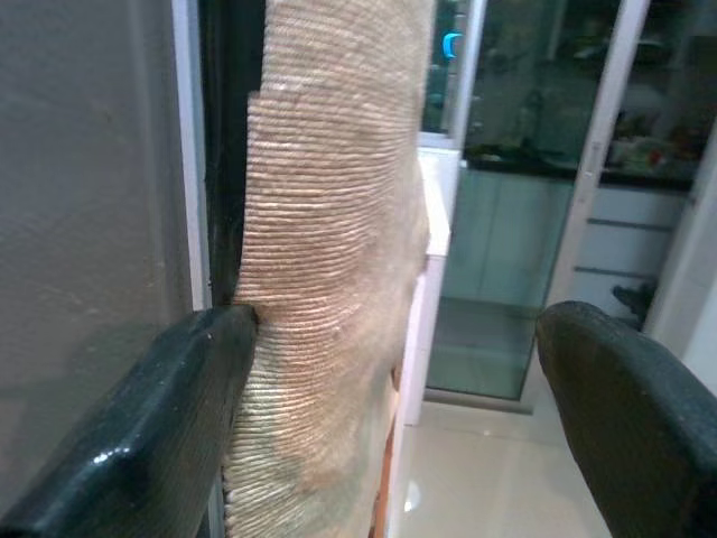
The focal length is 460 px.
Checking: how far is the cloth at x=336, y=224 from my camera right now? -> 10.3 cm
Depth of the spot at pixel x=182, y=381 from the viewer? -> 6.8 cm
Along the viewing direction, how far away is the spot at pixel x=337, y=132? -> 9.5 cm
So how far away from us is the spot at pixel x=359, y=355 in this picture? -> 13.5 cm
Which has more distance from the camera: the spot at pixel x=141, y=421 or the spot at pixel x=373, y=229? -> the spot at pixel x=373, y=229
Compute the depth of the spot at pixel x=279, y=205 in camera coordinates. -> 9.4 cm
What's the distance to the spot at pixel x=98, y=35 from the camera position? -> 8.9 cm
